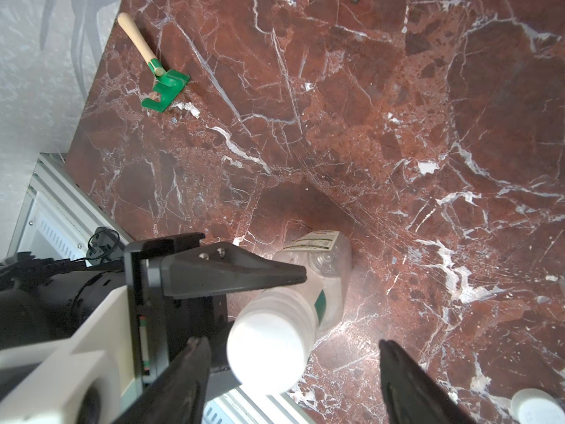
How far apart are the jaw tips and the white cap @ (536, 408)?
About 316 millimeters
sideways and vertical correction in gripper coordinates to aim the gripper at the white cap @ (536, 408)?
246 millimeters to the right, 184 millimeters down
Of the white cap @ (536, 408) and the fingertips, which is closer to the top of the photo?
The fingertips
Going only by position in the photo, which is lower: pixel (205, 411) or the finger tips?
Pixel (205, 411)
